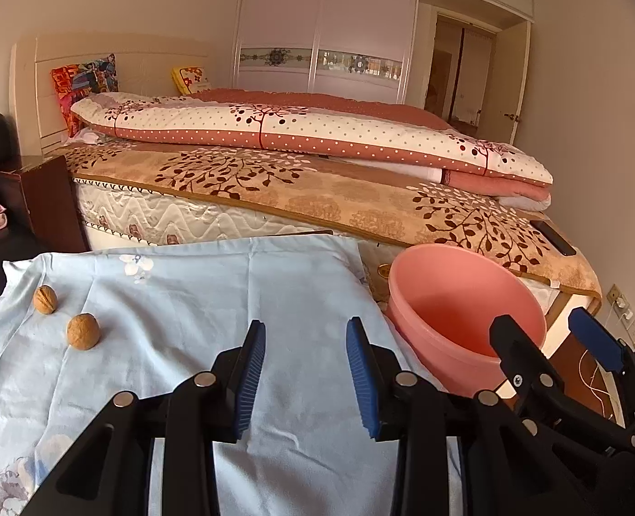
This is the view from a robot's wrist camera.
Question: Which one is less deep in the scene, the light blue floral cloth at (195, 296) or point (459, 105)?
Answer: the light blue floral cloth at (195, 296)

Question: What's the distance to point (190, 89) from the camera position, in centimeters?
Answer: about 157.5 centimeters

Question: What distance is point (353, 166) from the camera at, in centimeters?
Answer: about 70.2 centimeters

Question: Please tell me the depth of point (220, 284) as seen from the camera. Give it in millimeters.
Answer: about 314 millimeters

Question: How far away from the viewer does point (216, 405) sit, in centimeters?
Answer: about 7.2 centimeters

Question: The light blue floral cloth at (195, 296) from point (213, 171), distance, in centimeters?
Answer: about 40.2 centimeters

